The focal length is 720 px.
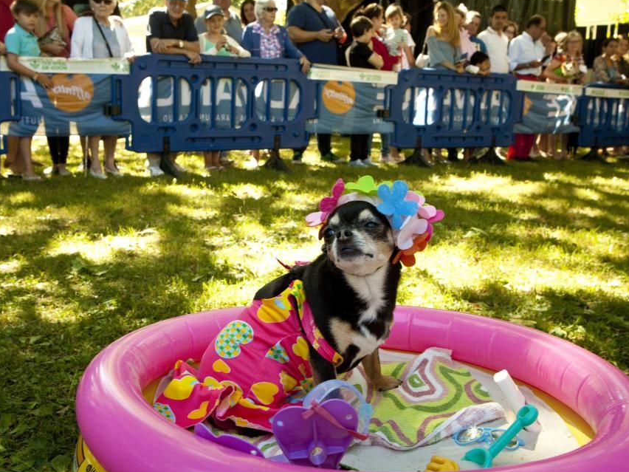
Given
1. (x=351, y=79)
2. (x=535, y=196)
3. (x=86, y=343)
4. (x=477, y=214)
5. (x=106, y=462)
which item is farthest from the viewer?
(x=351, y=79)

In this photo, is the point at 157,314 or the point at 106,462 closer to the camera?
the point at 106,462

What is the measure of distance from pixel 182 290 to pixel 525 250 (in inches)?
116

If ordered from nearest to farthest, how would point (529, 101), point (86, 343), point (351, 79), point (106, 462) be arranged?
point (106, 462), point (86, 343), point (351, 79), point (529, 101)

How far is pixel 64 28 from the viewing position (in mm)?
8320

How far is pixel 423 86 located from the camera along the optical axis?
10985 mm

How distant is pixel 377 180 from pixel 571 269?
3.77 m

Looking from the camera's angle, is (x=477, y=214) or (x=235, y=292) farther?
(x=477, y=214)

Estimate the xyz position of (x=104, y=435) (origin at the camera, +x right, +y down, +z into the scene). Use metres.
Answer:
(-0.69, 0.65, 2.33)

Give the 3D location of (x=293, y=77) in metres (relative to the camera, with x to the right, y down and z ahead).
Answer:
(-0.28, -2.11, 9.55)

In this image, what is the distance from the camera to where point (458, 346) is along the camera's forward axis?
142 inches

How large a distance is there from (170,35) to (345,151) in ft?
14.8

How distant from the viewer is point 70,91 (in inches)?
320

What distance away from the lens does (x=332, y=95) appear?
33.5ft

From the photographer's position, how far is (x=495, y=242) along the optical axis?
6272 millimetres

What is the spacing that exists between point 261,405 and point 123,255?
2.87 metres

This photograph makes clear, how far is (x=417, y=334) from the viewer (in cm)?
372

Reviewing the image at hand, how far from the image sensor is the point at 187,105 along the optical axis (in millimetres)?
8831

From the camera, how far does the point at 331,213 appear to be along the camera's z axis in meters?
2.81

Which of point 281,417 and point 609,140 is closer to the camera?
point 281,417

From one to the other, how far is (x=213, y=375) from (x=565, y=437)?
1471mm

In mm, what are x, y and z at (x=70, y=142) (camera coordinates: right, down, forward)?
(-4365, -1664, 12713)

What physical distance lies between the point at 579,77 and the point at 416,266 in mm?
9929
